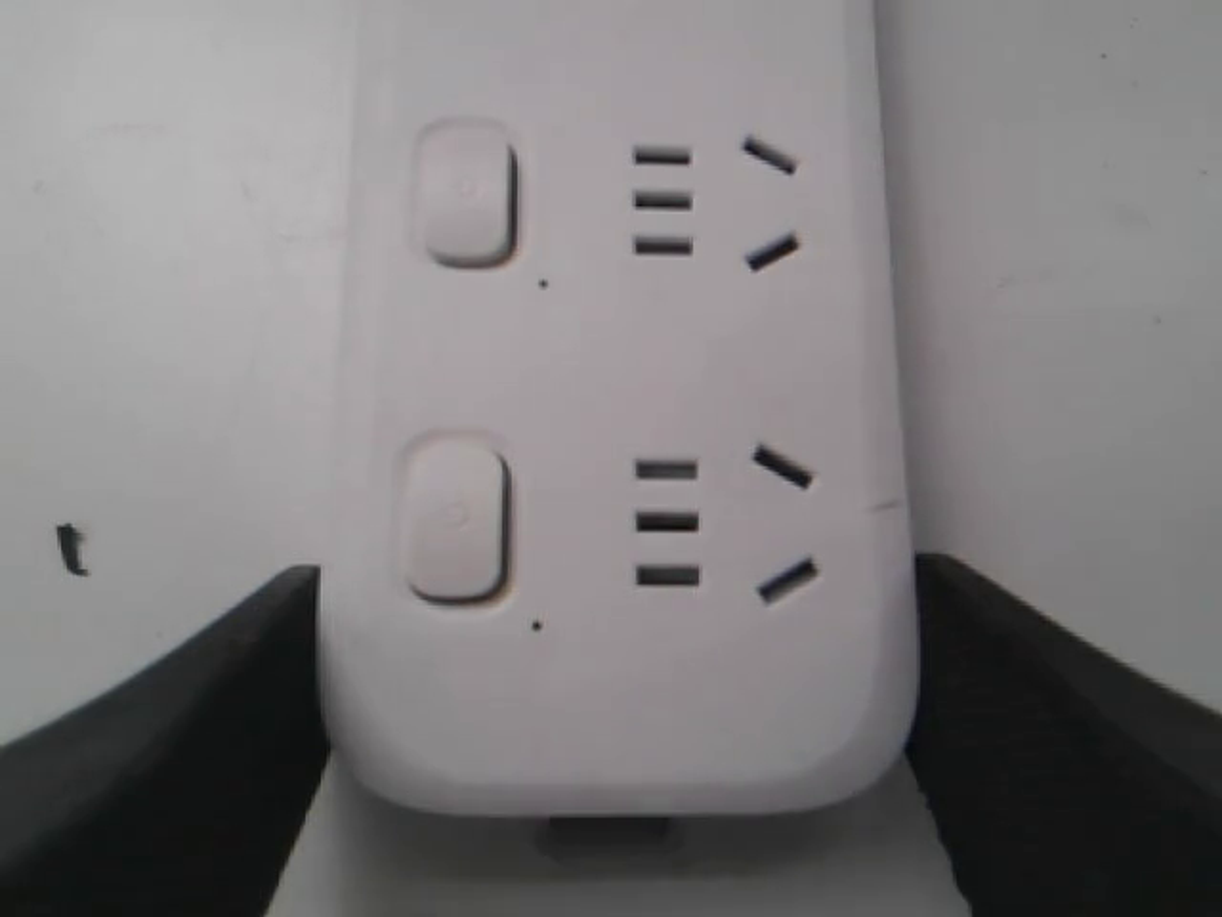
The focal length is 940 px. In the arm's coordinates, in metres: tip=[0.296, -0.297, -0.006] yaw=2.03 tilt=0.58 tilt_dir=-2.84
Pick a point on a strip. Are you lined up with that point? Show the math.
Strip: pixel (611, 383)
Where the gripper would land: (620, 666)
Gap right in the image ≈ -0.003 m
Gap up in the image ≈ 0.032 m
Image right, in the arm's axes = (cos(yaw), sin(yaw)) = (cos(2.03), sin(2.03)) = (-0.443, 0.896)
Image up, in the arm's axes = (-sin(yaw), cos(yaw)) = (-0.896, -0.443)
Move = gap right × image right + gap up × image up = -0.003 × (-0.443, 0.896) + 0.032 × (-0.896, -0.443) = (-0.027, -0.017) m
Target = tip + move = (0.296, -0.297) + (-0.027, -0.017) = (0.269, -0.314) m
Distance to move = √((-0.027)² + (-0.017)²) = 0.032 m
Lined up (within 0.02 m)? 0.032 ≥ 0.02, so no
